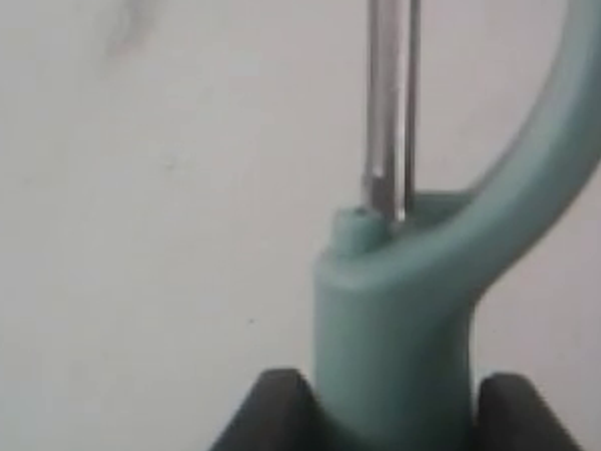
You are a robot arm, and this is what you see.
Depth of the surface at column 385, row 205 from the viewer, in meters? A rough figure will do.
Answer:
Around 0.11 m.
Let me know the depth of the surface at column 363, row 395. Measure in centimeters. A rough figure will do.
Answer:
Around 11 cm.
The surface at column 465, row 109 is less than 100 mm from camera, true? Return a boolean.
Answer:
False
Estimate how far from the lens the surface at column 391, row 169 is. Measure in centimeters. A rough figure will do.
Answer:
Around 11 cm.
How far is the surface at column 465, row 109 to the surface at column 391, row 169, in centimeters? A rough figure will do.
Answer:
Around 11 cm.
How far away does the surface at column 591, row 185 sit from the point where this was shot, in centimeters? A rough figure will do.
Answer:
Around 21 cm.
